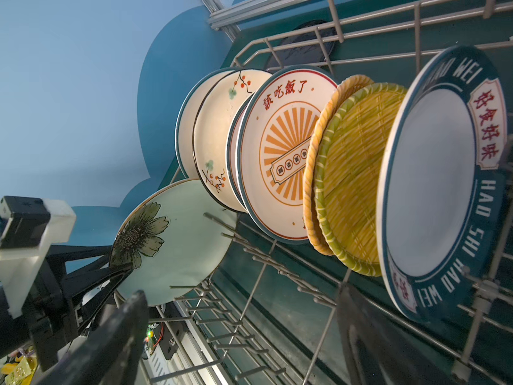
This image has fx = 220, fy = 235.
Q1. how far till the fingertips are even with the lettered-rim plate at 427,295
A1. 0.056 metres

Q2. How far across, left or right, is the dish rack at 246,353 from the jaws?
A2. Right: 0.018 metres

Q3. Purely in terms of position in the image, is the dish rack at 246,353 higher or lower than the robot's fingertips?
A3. Lower

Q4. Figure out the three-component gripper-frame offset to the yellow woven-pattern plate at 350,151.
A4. Right: 0.114 metres / up: 0.013 metres / forward: 0.135 metres

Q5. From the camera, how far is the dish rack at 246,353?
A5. 0.335 metres

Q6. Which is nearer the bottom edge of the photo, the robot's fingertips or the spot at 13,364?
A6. The spot at 13,364

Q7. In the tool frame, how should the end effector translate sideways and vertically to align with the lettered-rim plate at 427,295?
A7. Right: 0.162 metres / down: 0.078 metres

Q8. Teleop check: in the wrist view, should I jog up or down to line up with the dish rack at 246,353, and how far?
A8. Down: 0.294 metres

